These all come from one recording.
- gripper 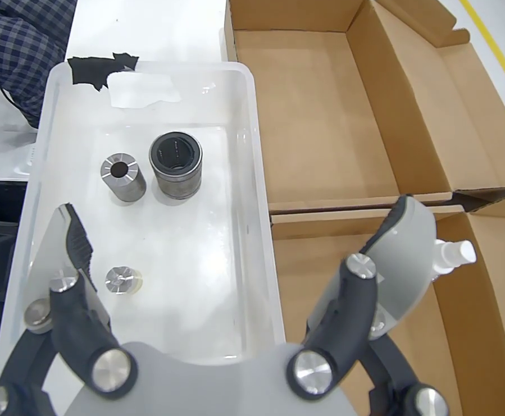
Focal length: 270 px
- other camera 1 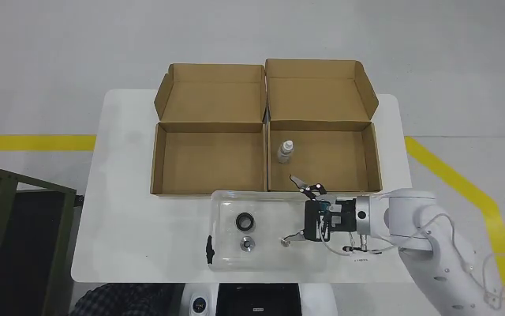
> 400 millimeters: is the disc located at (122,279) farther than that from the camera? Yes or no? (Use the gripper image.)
No.
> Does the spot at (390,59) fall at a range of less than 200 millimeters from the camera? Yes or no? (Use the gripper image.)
No.
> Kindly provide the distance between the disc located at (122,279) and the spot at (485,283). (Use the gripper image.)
Roughly 354 millimeters.
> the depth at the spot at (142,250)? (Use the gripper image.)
Roughly 290 millimeters.
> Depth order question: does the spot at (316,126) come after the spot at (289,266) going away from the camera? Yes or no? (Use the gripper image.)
Yes.
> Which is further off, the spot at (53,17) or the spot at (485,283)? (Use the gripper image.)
The spot at (53,17).
